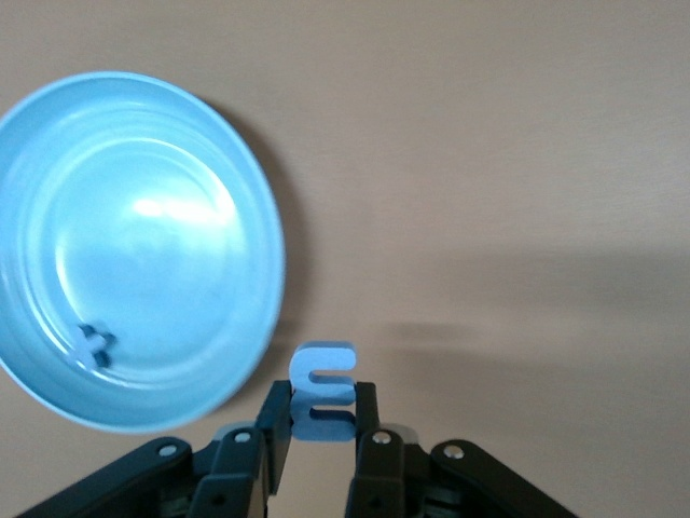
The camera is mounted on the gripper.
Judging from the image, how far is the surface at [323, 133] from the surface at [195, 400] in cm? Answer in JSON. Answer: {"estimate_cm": 16.6}
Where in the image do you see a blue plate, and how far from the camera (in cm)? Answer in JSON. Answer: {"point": [141, 248], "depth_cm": 25.2}
